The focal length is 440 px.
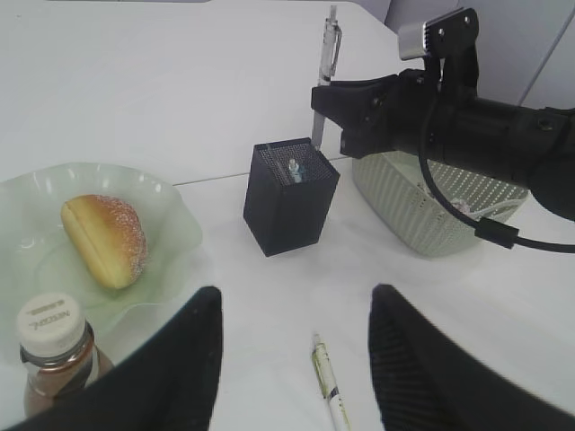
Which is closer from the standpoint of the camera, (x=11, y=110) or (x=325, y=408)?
(x=325, y=408)

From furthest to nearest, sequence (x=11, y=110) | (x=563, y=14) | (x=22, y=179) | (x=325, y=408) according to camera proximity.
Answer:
(x=563, y=14) > (x=11, y=110) > (x=22, y=179) > (x=325, y=408)

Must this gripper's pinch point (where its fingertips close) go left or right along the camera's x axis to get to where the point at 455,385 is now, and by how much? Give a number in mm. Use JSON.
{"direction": "right", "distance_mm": 25}

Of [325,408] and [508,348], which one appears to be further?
[508,348]

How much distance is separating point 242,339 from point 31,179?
272 mm

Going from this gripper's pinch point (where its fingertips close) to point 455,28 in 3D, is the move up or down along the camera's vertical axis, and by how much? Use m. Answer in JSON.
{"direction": "up", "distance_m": 0.156}

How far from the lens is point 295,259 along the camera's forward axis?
51.2cm

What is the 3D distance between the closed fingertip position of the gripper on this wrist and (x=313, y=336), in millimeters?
340

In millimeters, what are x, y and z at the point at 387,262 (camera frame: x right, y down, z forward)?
(120, 76, 536)

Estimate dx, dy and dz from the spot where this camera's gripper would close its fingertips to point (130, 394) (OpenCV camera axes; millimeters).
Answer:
(-27, -1, -50)

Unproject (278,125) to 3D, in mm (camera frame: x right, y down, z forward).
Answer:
(-16, -121, 714)

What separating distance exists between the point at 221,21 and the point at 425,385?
1.00 m

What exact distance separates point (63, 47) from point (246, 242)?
20.70 inches

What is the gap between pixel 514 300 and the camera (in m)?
0.53

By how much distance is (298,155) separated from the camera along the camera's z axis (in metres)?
0.48

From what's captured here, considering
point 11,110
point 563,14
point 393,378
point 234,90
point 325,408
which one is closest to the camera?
point 393,378

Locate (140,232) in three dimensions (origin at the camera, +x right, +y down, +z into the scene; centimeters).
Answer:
(-14.6, 3.2, 43.6)

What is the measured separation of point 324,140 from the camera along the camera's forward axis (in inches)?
27.83

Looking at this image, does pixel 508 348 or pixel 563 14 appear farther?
pixel 563 14

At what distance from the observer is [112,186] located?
1.602 feet

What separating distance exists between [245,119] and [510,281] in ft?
1.45

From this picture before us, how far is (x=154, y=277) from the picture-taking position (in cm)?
44.8

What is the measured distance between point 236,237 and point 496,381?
1.496ft

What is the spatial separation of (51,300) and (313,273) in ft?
1.00

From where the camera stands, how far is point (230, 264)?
0.49m

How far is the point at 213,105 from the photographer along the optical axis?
72.0 centimetres

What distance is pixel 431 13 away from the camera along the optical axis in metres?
1.28
